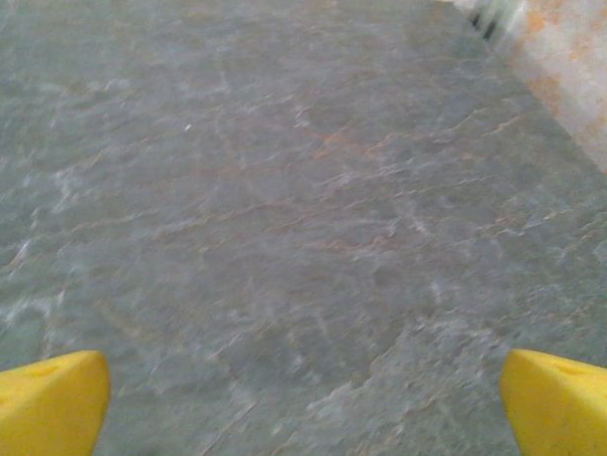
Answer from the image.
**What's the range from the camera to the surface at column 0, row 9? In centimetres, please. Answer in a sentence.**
The camera is separated from the surface at column 0, row 9 by 27.8 centimetres.

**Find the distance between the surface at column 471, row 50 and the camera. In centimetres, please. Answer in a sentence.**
Relative to the camera, the surface at column 471, row 50 sits at a depth of 38.0 centimetres.

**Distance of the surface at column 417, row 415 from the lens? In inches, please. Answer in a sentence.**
The estimated depth of the surface at column 417, row 415 from the camera is 6.1 inches.

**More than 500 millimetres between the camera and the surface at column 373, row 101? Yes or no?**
no

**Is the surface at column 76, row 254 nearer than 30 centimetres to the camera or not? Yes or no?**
yes

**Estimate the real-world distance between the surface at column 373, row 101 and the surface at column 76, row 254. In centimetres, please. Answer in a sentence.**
Measured point to point, the surface at column 373, row 101 and the surface at column 76, row 254 are 22.1 centimetres apart.

